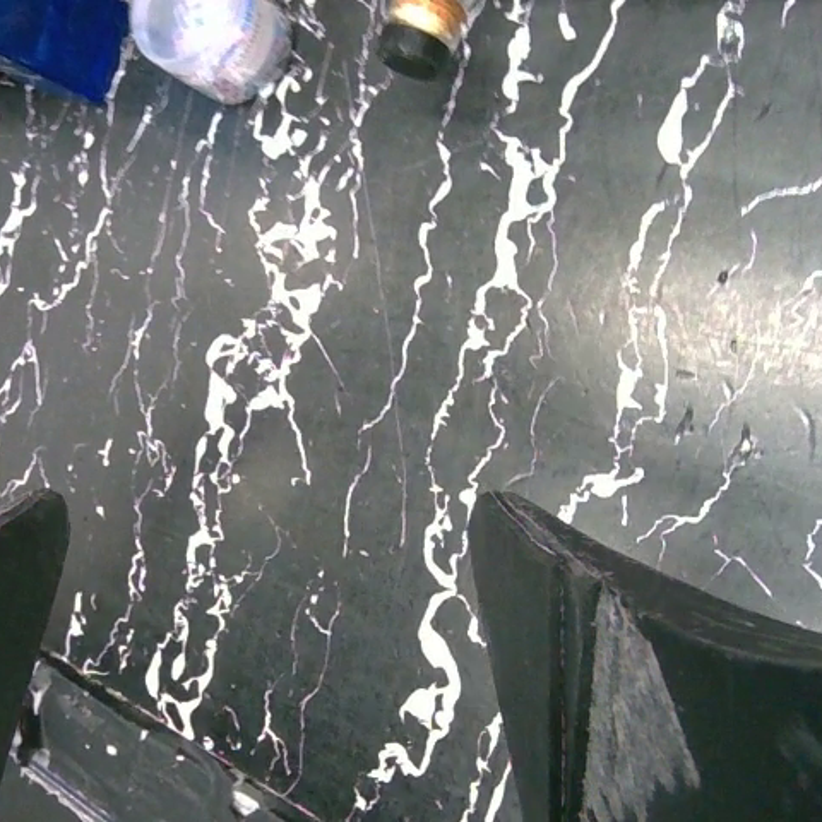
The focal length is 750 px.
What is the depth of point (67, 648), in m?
0.44
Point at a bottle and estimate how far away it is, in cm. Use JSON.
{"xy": [218, 41], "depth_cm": 33.7}
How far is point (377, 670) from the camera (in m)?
0.34
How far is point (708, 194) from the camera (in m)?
0.28
